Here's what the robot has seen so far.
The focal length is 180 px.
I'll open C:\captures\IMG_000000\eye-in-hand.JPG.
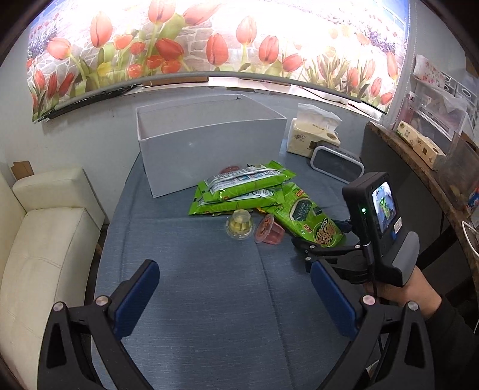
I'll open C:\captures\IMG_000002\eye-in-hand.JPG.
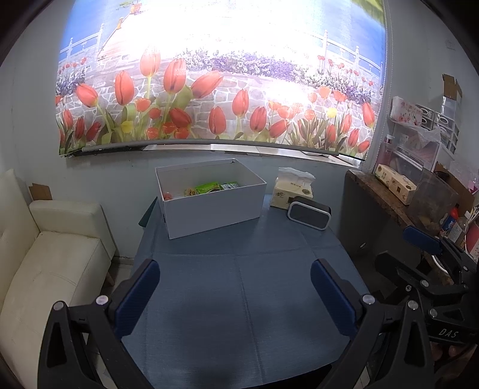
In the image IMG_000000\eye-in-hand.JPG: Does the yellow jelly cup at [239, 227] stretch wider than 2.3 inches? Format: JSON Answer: {"answer": false}
